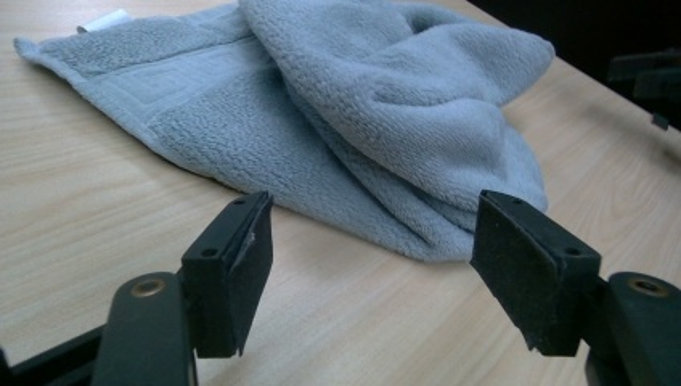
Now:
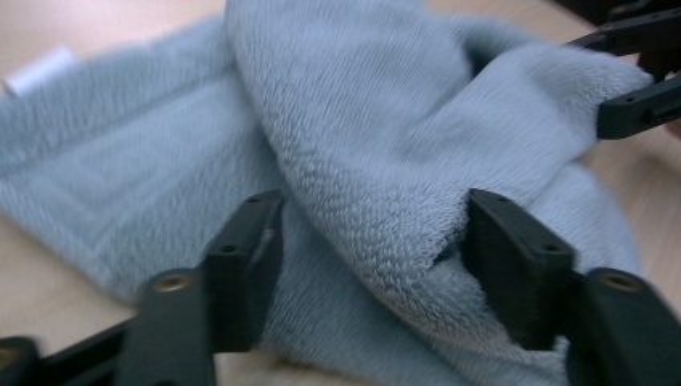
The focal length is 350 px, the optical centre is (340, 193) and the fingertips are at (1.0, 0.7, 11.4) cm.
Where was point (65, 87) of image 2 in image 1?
[123, 34]
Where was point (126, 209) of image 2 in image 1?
[167, 104]
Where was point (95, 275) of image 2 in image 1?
[146, 137]
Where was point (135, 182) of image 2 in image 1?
[173, 91]
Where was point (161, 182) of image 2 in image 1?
[190, 92]
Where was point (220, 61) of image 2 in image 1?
[232, 34]
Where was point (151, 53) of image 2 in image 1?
[182, 23]
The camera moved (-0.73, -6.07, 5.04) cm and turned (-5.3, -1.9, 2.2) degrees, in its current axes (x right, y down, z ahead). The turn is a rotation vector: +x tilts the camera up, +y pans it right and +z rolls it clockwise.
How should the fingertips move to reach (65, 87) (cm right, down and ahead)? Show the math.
Match in image 1: (123, 34)
Lens distortion: small
With the camera's turn undone = (123, 34) rotated by (5.3, 1.9, -2.2) degrees = (122, 6)
Parallax in y = 6 - 87 = -81 px
Pixels from centre = 6 - 193 = -187 px
Depth = (focal length × move down - pixels from centre × move ahead) / parallax = (350 × (-6.07) - (-187) × 5.04) / (-81) = (-2124.5 - (-942.48)) / (-81) = -1182.02 / (-81) = 14.6 cm
Right of the camera ≈ -11.6 cm
Down from the camera ≈ -4.5 cm
Offset = (right, down, depth) - fingertips = (-11.6, -4.5, 14.6) - (1.0, 0.7, 11.4) = (-12.6, -5.2, 3.2) cm
Between the fingers? no
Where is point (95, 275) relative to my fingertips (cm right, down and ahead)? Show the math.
Match in image 1: (146, 137)
Lens distortion: small
With the camera's turn undone = (146, 137) rotated by (5.3, 1.9, -2.2) degrees = (155, 112)
Parallax in y = 112 - 275 = -163 px
Pixels from centre = 112 - 193 = -81 px
Depth = (focal length × move down - pixels from centre × move ahead) / parallax = (350 × (-6.07) - (-81) × 5.04) / (-163) = (-2124.5 - (-408.24)) / (-163) = -1716.26 / (-163) = 10.5 cm
Right of the camera = (x - centre x) × depth / focal length = (95 - 340) × 10.5 / 350 = -7.3 cm
Down from the camera = (y - centre y) × depth / focal length = (275 - 193) × 10.5 / 350 = 2.5 cm
Offset = (right, down, depth) - fingertips = (-7.3, 2.5, 10.5) - (1.0, 0.7, 11.4) = (-8.3, 1.8, -0.9) cm
Between the fingers? no
